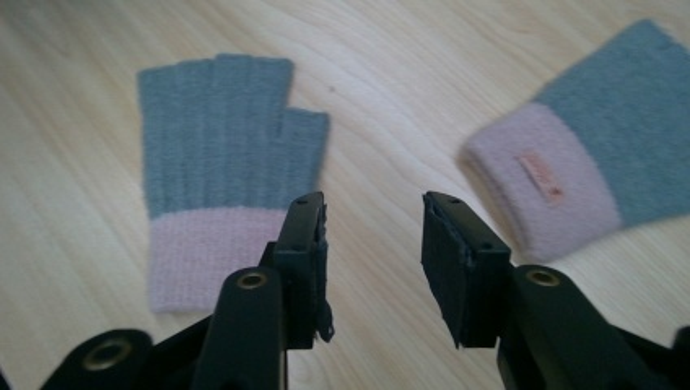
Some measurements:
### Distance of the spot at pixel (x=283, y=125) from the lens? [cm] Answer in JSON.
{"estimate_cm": 20.9}

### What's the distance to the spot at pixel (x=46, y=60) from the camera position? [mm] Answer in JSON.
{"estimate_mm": 226}

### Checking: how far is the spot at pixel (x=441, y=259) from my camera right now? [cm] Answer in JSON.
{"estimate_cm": 8.7}

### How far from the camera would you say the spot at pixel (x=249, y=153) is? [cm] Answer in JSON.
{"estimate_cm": 20.1}

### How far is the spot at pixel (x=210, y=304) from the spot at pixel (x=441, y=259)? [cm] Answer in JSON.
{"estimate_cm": 14.0}

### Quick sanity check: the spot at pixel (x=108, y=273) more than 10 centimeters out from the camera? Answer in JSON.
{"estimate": true}

